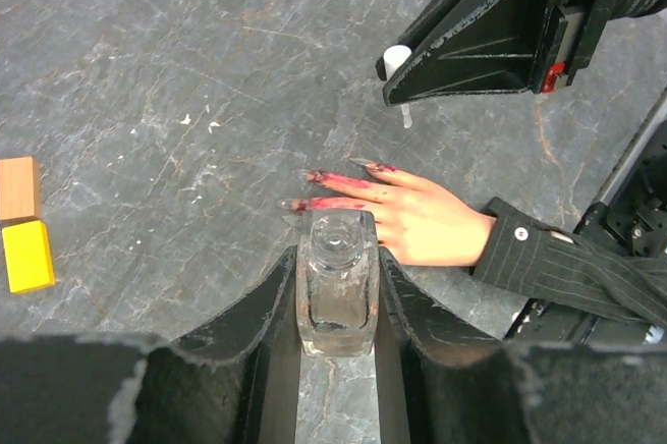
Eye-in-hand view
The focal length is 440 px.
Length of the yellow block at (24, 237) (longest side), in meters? Roughly 0.050m.
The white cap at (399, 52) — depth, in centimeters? It's 23.7cm away.
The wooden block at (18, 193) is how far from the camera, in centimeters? Its depth is about 33.6cm.
